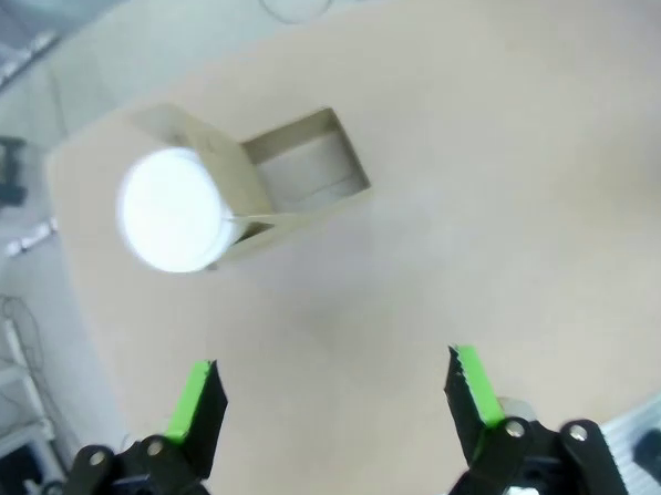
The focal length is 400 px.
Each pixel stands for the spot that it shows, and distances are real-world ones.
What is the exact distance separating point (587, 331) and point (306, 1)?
54.37 inches

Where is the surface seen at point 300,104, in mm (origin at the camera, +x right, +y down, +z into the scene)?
(-34, -163, 438)

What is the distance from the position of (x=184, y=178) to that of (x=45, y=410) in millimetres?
1913

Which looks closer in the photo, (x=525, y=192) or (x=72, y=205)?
(x=525, y=192)

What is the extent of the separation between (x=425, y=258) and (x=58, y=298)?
1.652 m

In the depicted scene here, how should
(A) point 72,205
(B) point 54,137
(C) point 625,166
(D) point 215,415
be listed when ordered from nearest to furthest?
(D) point 215,415
(C) point 625,166
(A) point 72,205
(B) point 54,137

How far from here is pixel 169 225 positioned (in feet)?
0.884

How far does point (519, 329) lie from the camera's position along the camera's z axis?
0.416 metres

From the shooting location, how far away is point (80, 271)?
47.0 cm

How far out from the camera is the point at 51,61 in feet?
4.586

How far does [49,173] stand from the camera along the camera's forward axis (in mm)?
474

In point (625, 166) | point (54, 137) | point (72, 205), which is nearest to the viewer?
point (625, 166)

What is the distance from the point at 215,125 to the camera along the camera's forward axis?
447 mm

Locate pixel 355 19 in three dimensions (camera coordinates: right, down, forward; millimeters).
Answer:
(31, -274, 430)

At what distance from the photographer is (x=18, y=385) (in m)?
1.439

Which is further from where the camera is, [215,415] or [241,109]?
[241,109]

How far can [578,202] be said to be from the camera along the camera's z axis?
1.335 ft

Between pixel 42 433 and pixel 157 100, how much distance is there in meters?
1.843

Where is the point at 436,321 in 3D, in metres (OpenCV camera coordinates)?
(0.117, 0.081, 0.425)

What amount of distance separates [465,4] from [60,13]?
1945 millimetres

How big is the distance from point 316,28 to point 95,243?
0.389 m

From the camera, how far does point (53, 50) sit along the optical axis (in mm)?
1394

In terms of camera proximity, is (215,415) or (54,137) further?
(54,137)
